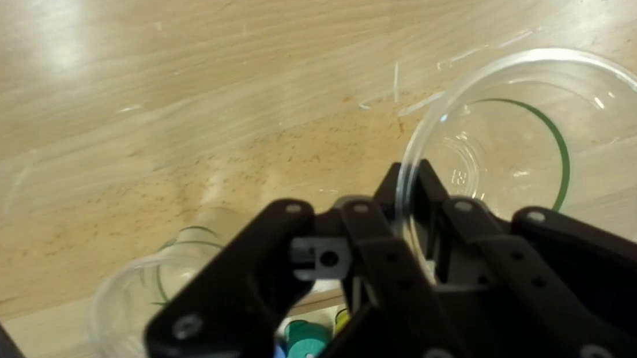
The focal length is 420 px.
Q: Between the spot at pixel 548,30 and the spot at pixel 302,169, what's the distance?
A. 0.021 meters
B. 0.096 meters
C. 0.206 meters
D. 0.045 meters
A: C. 0.206 meters
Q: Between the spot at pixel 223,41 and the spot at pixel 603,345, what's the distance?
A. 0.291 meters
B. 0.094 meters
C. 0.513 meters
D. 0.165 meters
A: A. 0.291 meters
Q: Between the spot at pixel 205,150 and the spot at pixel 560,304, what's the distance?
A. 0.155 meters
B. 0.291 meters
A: B. 0.291 meters
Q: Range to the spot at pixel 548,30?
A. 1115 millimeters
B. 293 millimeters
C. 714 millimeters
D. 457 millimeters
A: B. 293 millimeters
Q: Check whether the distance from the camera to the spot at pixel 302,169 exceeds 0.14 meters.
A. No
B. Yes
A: B. Yes
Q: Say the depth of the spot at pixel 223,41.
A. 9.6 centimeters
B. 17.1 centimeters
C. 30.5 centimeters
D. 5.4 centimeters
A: C. 30.5 centimeters
